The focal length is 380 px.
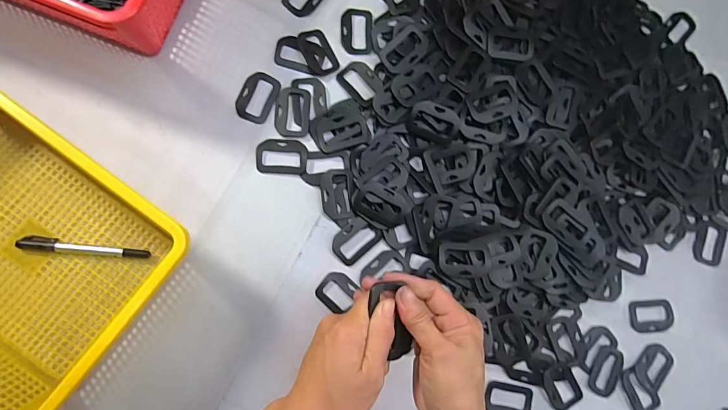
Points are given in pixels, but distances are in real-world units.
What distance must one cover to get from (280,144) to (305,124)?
4.0 centimetres

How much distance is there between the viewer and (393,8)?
49.5cm

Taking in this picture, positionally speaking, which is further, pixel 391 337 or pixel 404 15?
pixel 404 15

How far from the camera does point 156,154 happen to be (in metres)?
0.430

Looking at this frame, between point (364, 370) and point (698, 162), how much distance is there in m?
0.551

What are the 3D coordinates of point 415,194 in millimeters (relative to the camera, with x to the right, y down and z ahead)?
(63, -13, 478)

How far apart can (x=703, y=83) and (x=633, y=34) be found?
5.50 inches

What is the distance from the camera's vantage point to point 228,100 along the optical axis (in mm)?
450

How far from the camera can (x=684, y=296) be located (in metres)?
0.539

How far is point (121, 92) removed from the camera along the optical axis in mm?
431

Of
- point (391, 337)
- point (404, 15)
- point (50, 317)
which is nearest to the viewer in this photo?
point (391, 337)

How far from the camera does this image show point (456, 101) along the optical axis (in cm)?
48.5

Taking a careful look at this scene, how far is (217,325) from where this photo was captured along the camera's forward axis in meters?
0.429

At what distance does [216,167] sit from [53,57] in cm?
21.8

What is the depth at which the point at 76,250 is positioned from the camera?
0.400m

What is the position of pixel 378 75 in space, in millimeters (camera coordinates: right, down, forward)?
(17, -165, 480)

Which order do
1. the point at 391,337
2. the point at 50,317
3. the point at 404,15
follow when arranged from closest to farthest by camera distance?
the point at 391,337
the point at 50,317
the point at 404,15

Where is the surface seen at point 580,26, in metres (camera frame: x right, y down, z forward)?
(0.284, -0.235, 0.509)

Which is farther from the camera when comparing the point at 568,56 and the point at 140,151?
the point at 568,56

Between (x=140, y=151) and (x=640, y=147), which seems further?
(x=640, y=147)

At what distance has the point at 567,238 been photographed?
1.554 ft

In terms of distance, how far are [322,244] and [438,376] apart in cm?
22.4

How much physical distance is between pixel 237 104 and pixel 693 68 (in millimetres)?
632
